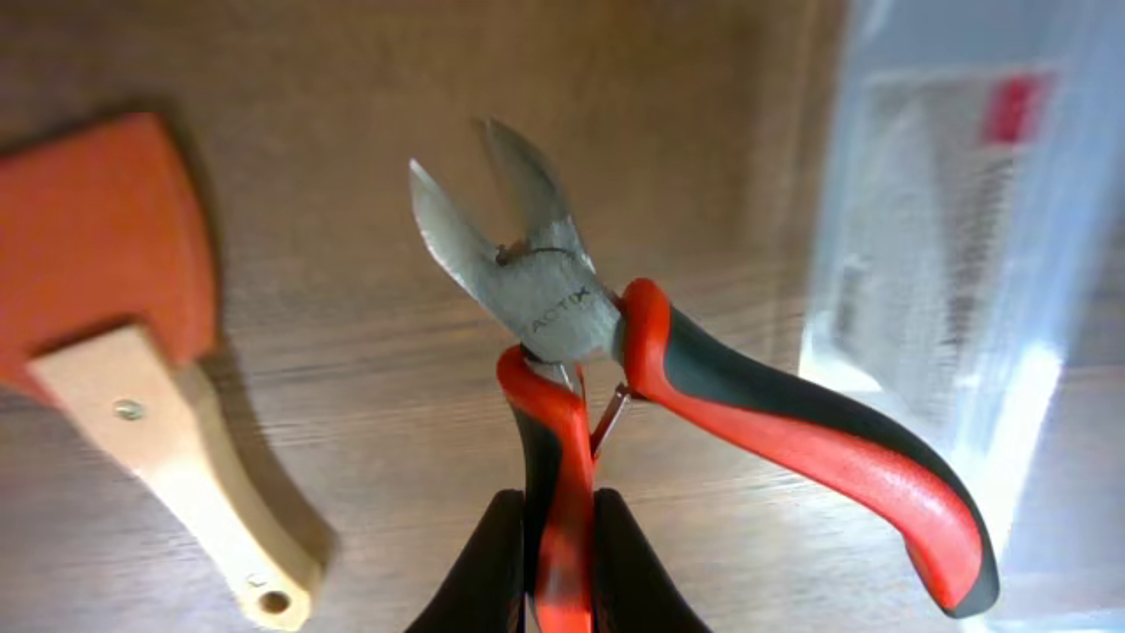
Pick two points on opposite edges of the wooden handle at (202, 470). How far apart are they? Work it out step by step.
Physical size ≈ 11.7 cm
Opposite edges: (86, 340), (311, 591)
Size in the image = √((311 − 86)² + (591 − 340)²) = 337 px
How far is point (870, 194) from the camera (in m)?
0.158
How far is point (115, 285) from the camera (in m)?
0.171
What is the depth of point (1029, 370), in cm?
22.6
